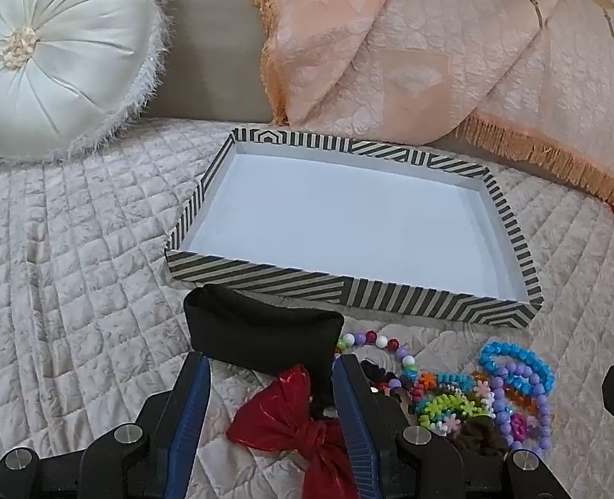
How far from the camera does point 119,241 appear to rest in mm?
348

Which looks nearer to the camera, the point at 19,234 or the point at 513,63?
the point at 19,234

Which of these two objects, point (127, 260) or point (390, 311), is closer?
point (390, 311)

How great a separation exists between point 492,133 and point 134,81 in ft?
1.686

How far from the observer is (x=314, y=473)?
186 mm

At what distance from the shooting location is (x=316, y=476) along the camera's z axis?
7.26 inches

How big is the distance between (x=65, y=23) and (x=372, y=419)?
584mm

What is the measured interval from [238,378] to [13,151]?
0.490 metres

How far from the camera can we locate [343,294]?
294mm

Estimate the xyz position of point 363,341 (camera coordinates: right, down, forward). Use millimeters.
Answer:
(43, 68, 277)

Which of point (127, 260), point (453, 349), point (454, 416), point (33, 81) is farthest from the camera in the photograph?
point (33, 81)

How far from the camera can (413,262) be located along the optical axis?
1.150ft

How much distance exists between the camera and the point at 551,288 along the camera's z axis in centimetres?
34.9

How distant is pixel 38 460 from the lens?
0.058 meters

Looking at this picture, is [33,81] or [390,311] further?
[33,81]

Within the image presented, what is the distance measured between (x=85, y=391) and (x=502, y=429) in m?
0.301

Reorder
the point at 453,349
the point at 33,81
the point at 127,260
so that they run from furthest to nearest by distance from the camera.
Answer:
the point at 33,81
the point at 127,260
the point at 453,349

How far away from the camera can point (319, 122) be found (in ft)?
1.768

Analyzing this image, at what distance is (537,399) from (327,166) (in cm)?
34.7

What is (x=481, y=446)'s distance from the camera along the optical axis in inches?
8.04

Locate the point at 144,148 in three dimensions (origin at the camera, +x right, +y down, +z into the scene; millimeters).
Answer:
(-226, -148, 487)

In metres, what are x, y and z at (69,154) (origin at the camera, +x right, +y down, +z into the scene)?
(-0.330, -0.141, 0.444)

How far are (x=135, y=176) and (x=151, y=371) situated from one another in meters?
0.282
